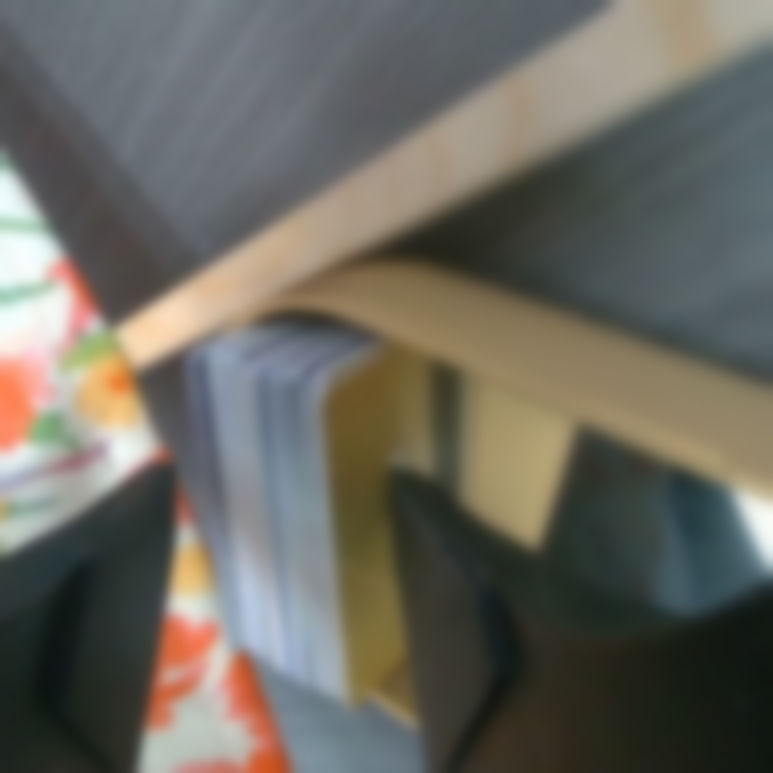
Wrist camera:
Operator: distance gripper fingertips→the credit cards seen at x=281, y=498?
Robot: About 0.6 cm.
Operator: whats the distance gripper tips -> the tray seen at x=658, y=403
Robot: About 7.4 cm.
